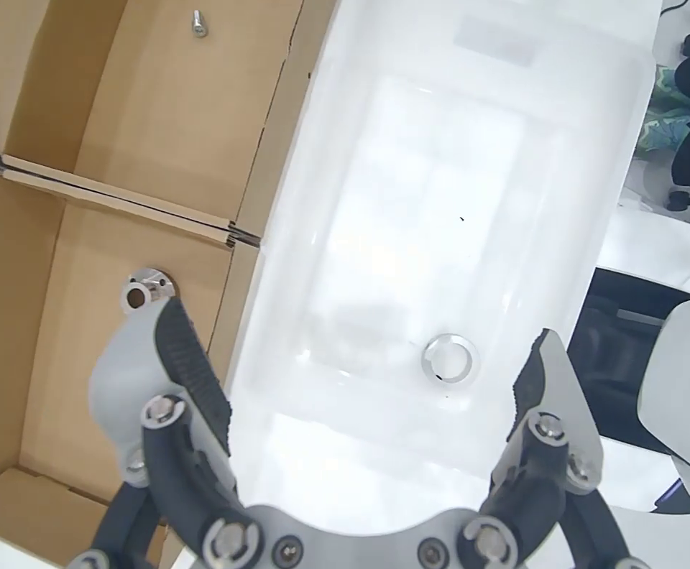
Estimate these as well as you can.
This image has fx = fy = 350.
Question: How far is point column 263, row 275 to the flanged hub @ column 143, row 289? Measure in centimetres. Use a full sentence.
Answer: Taking depth into account, point column 263, row 275 and the flanged hub @ column 143, row 289 are 10.6 cm apart.

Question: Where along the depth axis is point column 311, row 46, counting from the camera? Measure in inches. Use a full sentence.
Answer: Point column 311, row 46 has a depth from the camera of 11.5 in.

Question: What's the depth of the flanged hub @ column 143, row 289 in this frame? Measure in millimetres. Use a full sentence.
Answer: From where the picture was taken, the flanged hub @ column 143, row 289 is about 311 mm away.

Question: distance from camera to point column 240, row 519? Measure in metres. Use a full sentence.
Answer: Looking through the camera, point column 240, row 519 is about 0.058 m away.

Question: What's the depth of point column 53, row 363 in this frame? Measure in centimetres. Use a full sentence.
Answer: The z-distance from the camera to point column 53, row 363 is 34.3 cm.

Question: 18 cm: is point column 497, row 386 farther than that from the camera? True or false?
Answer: true

